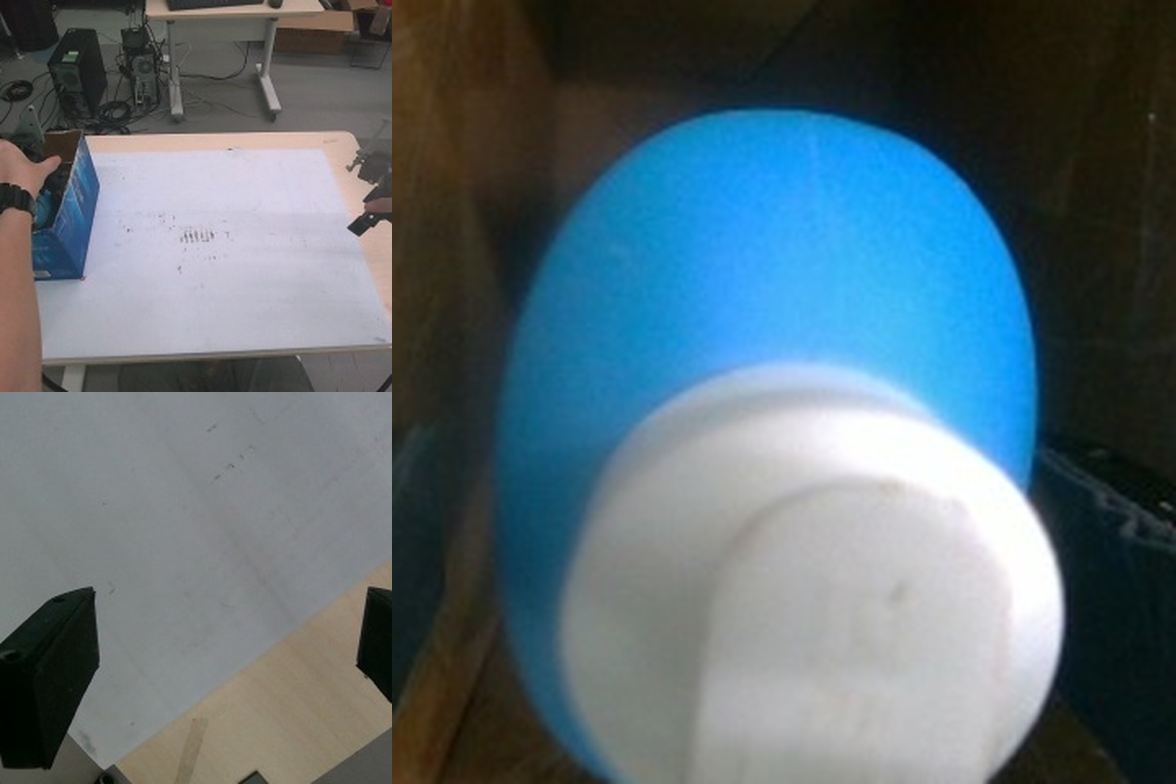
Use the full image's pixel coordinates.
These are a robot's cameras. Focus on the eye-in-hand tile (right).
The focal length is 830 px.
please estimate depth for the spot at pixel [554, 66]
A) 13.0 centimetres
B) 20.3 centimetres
B
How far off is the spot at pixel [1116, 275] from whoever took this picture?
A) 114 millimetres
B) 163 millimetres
A
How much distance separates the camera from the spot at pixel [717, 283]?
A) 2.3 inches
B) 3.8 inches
A
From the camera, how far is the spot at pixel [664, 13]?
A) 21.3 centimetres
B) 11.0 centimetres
A
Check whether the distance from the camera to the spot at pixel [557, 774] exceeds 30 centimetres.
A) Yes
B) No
B
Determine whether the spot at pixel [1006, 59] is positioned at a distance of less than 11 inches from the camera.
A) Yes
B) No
A
